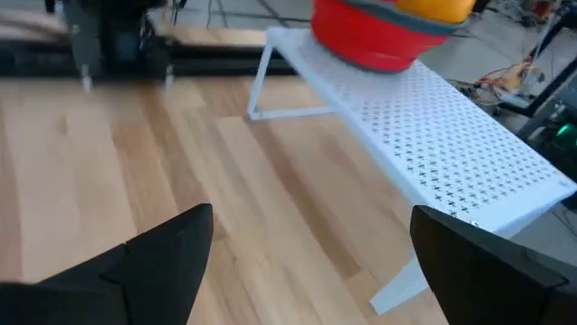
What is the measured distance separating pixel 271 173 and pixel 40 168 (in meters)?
0.24

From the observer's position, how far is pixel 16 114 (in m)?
0.35

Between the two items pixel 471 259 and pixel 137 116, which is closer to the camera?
pixel 471 259

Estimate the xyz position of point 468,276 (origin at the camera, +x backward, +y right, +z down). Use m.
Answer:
(-0.080, 0.044, 0.028)

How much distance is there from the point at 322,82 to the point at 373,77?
0.08 m

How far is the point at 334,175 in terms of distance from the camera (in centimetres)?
45.2

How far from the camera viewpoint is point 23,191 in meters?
0.30

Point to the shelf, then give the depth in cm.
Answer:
(443, 130), 34.4 cm

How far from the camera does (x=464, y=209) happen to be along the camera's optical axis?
25.7 centimetres

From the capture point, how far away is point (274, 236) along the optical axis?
0.35 meters

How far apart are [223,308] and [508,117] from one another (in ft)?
12.42

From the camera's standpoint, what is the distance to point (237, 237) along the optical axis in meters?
0.33

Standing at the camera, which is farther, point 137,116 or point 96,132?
point 137,116

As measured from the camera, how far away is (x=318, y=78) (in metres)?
0.34

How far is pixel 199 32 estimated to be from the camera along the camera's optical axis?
0.61 meters

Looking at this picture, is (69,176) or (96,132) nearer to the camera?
(69,176)

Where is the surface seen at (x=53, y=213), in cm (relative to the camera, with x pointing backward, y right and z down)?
(-29.1, -21.3, 4.6)

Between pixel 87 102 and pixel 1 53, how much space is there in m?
0.10
